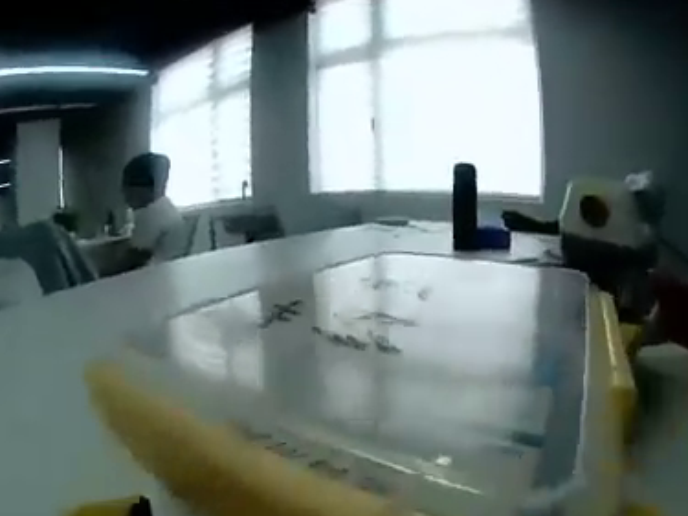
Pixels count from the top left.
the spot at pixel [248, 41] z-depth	3.26 metres
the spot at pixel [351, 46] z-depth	2.79 metres
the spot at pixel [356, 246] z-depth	1.03 metres
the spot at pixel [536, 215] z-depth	2.24 metres
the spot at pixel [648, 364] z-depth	0.26 metres
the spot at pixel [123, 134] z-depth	4.46 metres
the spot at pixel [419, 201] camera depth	2.68 metres
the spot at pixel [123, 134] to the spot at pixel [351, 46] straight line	3.40 metres
